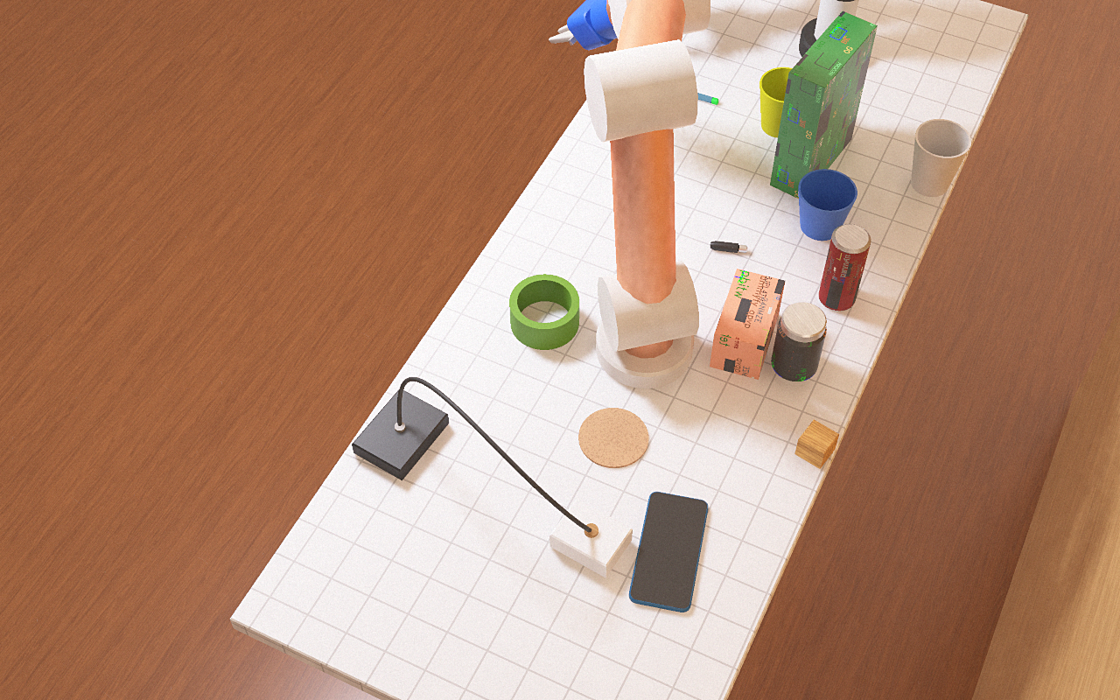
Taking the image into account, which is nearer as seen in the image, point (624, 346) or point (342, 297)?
point (624, 346)

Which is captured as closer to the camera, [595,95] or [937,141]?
[595,95]

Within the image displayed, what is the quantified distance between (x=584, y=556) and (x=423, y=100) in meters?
2.11

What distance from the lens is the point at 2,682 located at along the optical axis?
268.6 cm

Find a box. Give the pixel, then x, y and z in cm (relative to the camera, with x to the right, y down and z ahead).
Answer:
(746, 324), at (25.1, -3.5, 190.5)

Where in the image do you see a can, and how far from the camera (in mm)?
[844, 267], 1932 mm

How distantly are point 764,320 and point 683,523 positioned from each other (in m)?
0.31

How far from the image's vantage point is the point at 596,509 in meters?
1.79

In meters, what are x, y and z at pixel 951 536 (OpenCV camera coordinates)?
(0.794, 0.379, 2.868)

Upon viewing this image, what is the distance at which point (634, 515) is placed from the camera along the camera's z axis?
5.958ft

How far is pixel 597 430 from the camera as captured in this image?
1.89m

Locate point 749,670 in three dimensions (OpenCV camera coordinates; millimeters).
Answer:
(361, 611, 2697)

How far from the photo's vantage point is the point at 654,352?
6.273 ft

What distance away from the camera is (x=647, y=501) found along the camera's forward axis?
182.8cm

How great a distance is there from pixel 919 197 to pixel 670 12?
584 millimetres

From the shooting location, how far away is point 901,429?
3.02m

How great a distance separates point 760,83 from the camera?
2169 millimetres

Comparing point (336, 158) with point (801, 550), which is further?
point (336, 158)

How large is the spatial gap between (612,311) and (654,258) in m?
0.10
